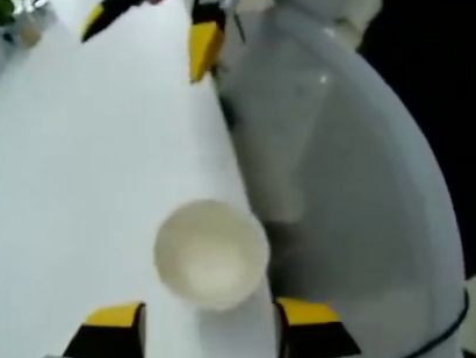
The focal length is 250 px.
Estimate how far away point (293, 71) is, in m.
0.23
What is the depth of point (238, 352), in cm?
22.3
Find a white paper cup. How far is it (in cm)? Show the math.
Position in the image: (210, 249)
Edges: (157, 231), (263, 276)
Size in pixels = √((263 - 157)² + (276 - 231)²) = 115 px
Actual size ≈ 7.5 cm
Depth = focal length × actual size / size in pixels = 250 × 7.5 / 115 = 16.3 cm
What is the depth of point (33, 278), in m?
0.26
